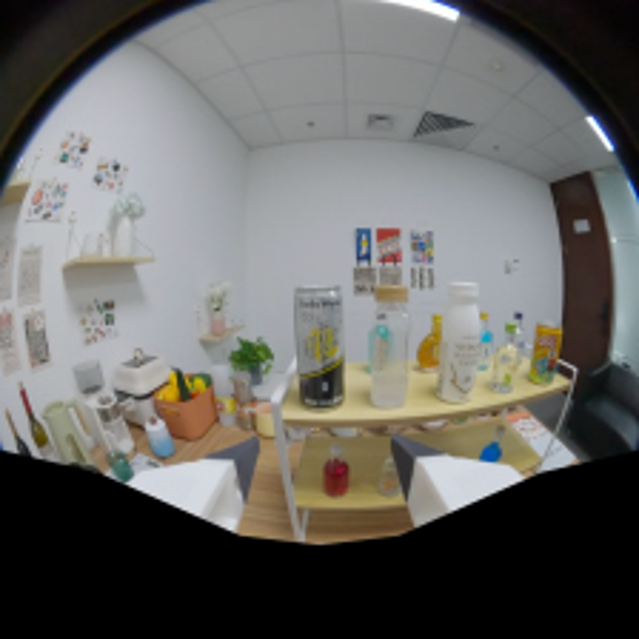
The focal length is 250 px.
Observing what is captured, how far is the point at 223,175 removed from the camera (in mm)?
1522

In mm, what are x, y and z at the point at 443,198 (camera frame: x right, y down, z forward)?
(1115, -1109, 1844)

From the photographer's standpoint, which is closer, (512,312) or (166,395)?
(166,395)

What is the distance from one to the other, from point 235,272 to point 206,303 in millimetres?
511

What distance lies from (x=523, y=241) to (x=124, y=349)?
3.211m

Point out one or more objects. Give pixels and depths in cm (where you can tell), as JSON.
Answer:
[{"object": "yellow top shelf", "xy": [429, 409], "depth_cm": 26.4}, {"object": "dark door", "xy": [586, 272]}, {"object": "small red bottle", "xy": [338, 474], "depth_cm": 30.5}, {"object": "white appliance", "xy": [138, 375], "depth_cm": 63.1}, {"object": "wall shelf", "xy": [106, 261]}, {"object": "blue cap", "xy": [380, 329], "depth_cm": 27.0}]

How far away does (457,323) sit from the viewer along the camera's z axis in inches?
10.09

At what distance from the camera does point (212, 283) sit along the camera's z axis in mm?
1427

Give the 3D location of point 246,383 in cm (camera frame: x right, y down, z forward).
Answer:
(-22.5, 19.3, 73.0)

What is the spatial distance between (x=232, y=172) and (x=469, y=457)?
2175 mm

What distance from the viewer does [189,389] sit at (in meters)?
0.661

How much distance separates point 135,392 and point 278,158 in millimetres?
2173

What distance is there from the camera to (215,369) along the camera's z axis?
0.748 m

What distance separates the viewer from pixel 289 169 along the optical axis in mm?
1928

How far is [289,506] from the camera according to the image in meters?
0.294

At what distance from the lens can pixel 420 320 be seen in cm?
203.7

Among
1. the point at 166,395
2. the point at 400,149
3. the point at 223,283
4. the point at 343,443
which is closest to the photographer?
the point at 343,443

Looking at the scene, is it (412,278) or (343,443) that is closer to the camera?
(343,443)
